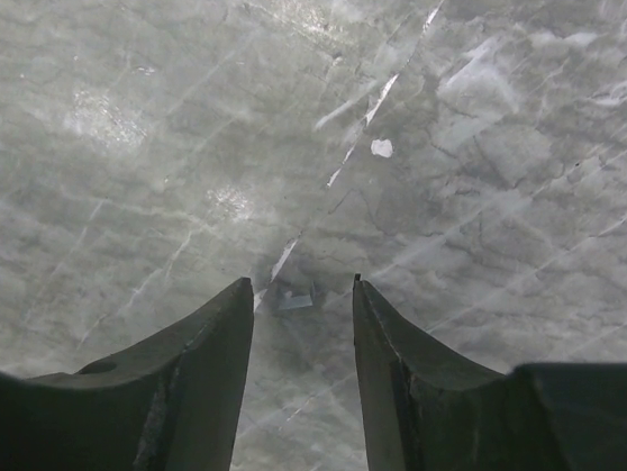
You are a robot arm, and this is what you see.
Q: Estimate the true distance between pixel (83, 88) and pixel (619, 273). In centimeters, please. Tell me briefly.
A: ~19.0 cm
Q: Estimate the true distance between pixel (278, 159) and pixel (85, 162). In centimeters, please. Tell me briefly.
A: ~6.8 cm
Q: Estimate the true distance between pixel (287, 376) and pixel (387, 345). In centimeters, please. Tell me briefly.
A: ~9.1 cm
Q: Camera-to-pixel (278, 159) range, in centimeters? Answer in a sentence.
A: Pixel (278, 159) sits about 14.7 cm away.
